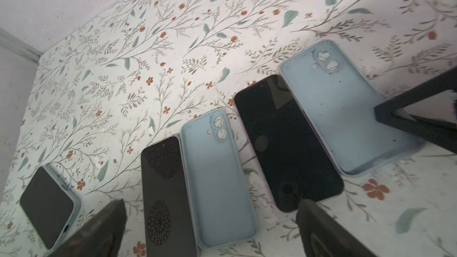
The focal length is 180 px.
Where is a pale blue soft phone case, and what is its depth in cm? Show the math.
Pixel: (338, 100)
Edge pixels: (319, 134), (372, 87)
Span in pixels = √((372 − 319)² + (134 − 87)²) = 71 px
Physical span ≈ 7.9 cm
Distance = focal length × physical span / span in pixels = 180 × 7.9 / 71 = 20.0 cm
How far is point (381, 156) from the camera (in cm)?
18.5
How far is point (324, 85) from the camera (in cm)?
23.1
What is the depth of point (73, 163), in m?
0.350
